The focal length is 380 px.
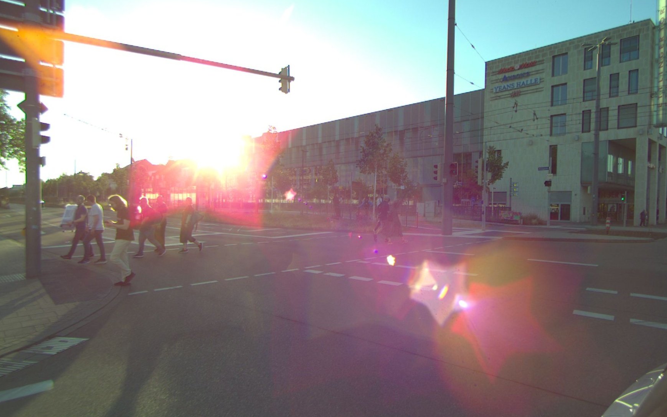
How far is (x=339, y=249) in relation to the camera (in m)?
12.3

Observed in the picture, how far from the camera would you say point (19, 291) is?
6.57 meters

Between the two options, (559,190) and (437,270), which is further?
(559,190)

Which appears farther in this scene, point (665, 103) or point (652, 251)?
point (665, 103)

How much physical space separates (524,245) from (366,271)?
723cm

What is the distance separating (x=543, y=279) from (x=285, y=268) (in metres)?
5.31

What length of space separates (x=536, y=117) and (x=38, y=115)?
5260cm

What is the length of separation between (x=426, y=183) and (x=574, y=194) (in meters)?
20.0

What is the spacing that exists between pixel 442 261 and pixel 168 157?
39649 millimetres

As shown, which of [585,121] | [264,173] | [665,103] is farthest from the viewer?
[585,121]

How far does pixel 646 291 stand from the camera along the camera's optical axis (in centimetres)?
666

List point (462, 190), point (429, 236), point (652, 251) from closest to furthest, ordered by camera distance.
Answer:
point (652, 251) < point (429, 236) < point (462, 190)

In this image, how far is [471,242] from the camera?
45.6 feet

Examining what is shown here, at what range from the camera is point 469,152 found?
5666 centimetres

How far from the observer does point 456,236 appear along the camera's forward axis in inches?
642

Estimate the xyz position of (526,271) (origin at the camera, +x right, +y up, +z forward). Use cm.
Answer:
(420, -131, 848)

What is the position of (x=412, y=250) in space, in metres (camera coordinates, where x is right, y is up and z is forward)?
(2.41, -1.25, 11.84)

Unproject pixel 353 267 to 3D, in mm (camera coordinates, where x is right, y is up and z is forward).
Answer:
(470, -1328, 8952)

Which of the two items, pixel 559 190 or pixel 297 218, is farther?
pixel 559 190

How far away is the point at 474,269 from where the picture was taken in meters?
8.66

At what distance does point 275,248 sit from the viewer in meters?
12.5

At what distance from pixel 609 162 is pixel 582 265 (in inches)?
1699

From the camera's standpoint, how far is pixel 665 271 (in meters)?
8.46
